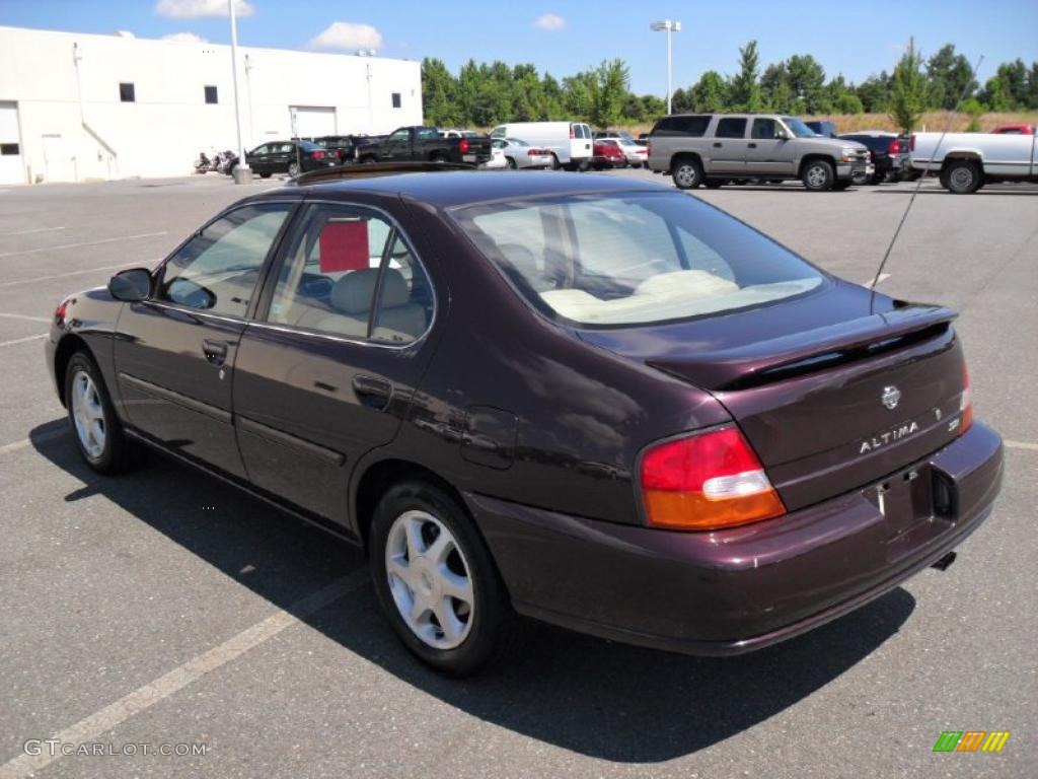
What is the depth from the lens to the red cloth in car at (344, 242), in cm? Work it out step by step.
Edge pixels: (342, 219), (342, 271)
Physical size across the view: about 19.8 cm
Size in pixels = 271 - 219 = 52 px
Focal length: about 1010 px
Depth = focal length * physical size / size in pixels = 1010 * 19.8 / 52 = 384.6 cm
